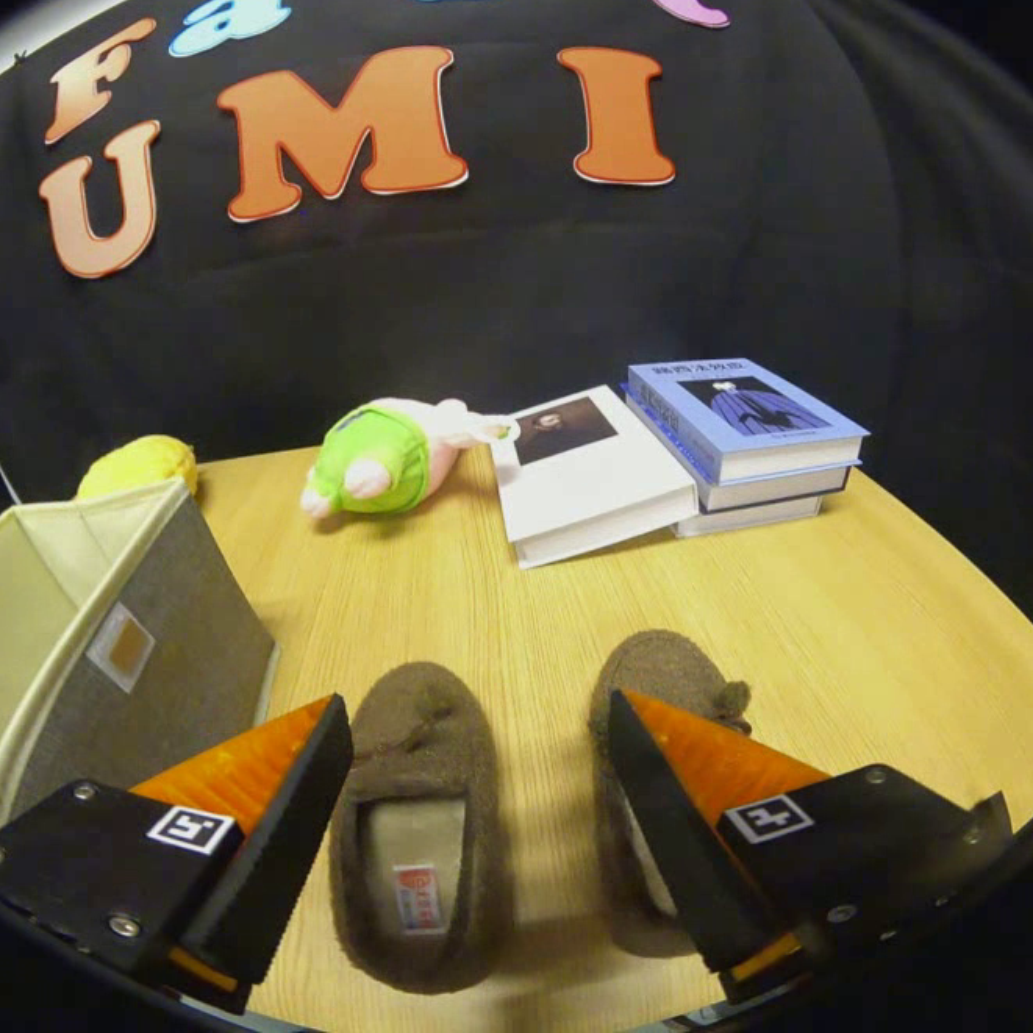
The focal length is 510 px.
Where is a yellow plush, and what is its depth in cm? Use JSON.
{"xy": [153, 460], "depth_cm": 51.3}
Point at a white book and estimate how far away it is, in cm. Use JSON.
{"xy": [597, 488], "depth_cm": 42.5}
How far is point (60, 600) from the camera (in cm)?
31.2
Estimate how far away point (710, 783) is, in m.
0.085
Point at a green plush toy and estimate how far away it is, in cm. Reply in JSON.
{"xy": [382, 464], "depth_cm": 44.1}
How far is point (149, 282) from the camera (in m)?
0.635
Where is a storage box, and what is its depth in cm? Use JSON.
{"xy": [77, 655], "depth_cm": 15.2}
